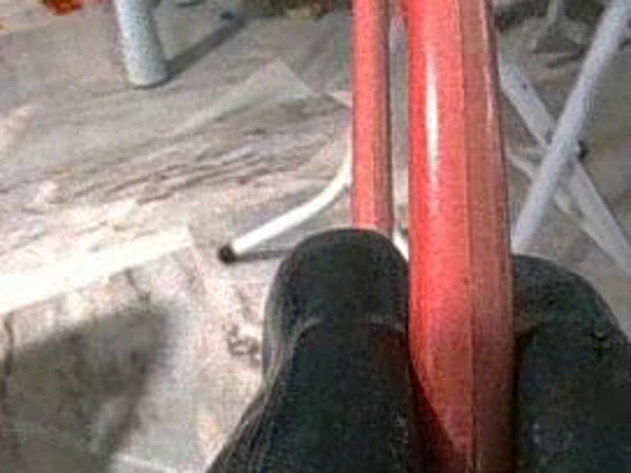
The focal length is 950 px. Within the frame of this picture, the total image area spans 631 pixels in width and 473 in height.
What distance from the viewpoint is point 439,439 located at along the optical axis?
6.8 centimetres

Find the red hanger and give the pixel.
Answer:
(455, 98)

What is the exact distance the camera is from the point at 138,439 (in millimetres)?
1126

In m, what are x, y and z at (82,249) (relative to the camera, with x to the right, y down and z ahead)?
(-0.348, 0.018, 1.454)

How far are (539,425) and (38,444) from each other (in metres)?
1.15

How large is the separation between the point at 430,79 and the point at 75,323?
1282 mm

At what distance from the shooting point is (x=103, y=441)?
113.1 centimetres

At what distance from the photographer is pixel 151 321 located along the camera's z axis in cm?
129.4

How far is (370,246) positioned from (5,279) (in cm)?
140.3

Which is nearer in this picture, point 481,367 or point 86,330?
point 481,367

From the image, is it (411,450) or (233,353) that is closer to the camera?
(411,450)

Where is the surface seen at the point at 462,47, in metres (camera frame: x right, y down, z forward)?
(0.013, -0.017, 0.083)

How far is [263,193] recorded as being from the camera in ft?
4.93

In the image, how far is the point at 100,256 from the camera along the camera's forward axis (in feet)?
4.69

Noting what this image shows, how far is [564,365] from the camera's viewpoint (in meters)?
0.07

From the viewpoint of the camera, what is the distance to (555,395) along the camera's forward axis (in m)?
0.07

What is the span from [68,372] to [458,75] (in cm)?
121.5
